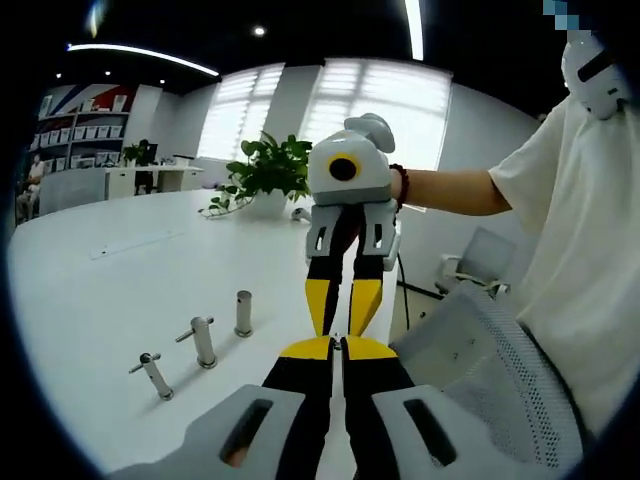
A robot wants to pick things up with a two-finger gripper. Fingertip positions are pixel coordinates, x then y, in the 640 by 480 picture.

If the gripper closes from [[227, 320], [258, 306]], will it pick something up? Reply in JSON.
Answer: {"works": true}

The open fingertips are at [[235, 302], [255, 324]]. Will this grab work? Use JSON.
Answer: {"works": true}

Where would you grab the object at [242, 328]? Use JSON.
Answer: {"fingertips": [[232, 318], [254, 308]]}

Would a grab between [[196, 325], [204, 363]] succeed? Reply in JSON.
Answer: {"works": true}

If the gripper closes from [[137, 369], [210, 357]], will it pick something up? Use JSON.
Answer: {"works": false, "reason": "slips"}

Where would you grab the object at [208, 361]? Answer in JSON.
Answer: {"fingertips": [[163, 352], [231, 335]]}

